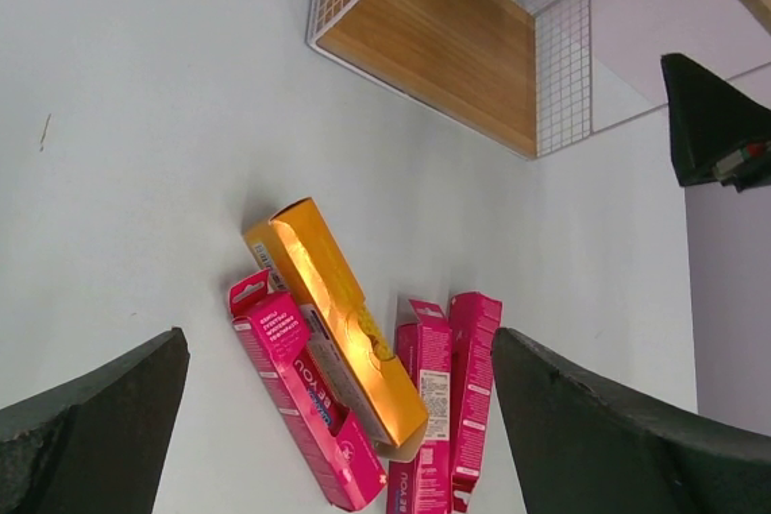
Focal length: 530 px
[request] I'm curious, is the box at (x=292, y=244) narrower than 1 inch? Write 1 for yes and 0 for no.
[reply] 0
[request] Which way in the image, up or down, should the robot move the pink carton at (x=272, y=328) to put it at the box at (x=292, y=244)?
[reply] up
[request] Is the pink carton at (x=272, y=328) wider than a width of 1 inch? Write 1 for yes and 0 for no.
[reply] 1
